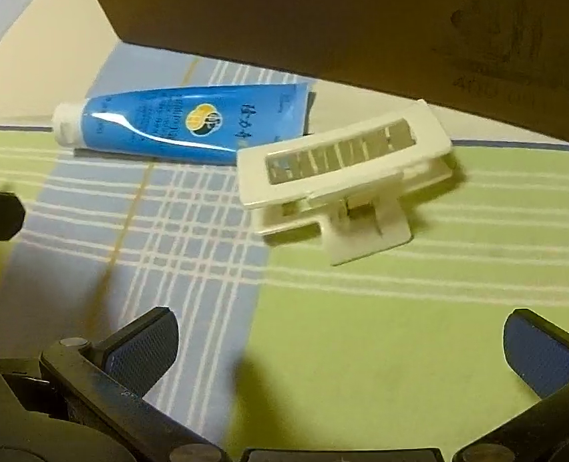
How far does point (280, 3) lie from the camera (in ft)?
0.691

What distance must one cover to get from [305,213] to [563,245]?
4.22 inches

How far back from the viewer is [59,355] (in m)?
0.090

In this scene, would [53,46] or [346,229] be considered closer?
[346,229]

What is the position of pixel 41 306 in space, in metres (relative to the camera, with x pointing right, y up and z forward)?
(-0.121, -0.038, 0.225)

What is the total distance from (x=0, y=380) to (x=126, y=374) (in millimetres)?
36

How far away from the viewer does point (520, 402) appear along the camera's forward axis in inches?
6.22

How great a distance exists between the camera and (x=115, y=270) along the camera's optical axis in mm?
226

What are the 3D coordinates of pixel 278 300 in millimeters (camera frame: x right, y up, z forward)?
(-3, -28, 201)

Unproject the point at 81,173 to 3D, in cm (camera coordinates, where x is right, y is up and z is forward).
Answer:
(-11.4, 3.0, 26.1)

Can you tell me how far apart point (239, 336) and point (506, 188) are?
0.128 m

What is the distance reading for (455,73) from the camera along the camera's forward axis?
0.200m

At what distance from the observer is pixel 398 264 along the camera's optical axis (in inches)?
7.71

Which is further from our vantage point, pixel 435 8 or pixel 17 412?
pixel 435 8

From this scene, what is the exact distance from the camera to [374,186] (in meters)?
0.187

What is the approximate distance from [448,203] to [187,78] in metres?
0.163

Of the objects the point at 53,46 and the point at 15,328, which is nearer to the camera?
the point at 15,328

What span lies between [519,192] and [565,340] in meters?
0.115

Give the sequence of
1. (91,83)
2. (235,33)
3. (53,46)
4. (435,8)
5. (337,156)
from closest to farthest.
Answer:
1. (435,8)
2. (337,156)
3. (235,33)
4. (91,83)
5. (53,46)

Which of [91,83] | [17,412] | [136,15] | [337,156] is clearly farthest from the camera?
[91,83]

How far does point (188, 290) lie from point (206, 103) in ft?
0.312

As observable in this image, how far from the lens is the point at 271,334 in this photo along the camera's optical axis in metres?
0.194

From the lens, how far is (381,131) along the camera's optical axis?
199 millimetres
